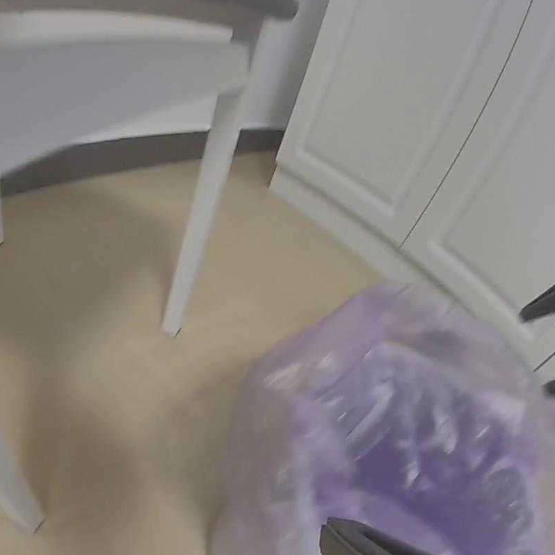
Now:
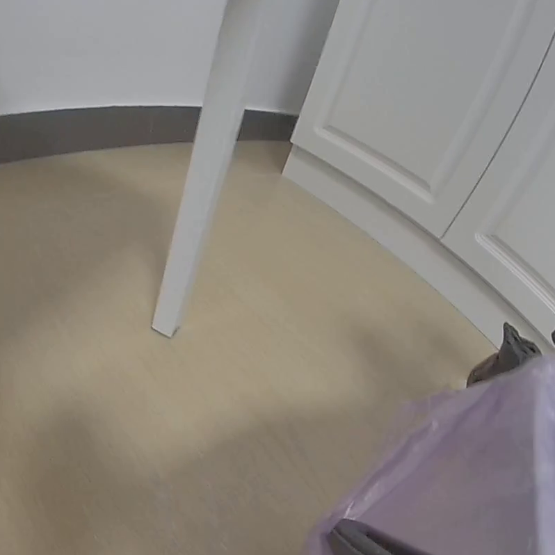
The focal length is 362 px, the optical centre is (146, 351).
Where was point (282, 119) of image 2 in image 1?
[270, 134]
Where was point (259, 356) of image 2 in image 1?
[240, 348]
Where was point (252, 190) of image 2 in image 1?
[243, 205]
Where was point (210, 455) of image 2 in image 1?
[203, 417]
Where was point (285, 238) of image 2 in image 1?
[267, 251]
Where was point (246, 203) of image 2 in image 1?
[235, 220]
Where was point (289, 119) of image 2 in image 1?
[276, 135]
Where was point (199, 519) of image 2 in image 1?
[196, 459]
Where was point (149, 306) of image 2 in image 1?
[158, 312]
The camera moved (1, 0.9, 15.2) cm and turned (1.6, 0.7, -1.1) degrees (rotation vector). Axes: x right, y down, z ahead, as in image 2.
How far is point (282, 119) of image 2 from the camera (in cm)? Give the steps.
Match in image 1: (270, 134)
Lens distortion: too large to triangulate
Estimated depth: about 93.5 cm
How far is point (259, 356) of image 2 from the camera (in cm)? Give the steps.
Match in image 1: (240, 348)
Lens distortion: small
Without the rotation = (240, 348) rotated by (-1.6, -0.7, 1.1) degrees = (235, 360)
Disparity in x = 235 - 259 = -24 px
Pixels from centre = 235 - 146 = 89 px
Depth = (focal length * move right - pixels from centre * move ahead) / disparity = (362 * 1 - 89 * 15.2) / (-24) = (362 - 1352.8) / (-24) = -990.8 / (-24) = 41.3 cm
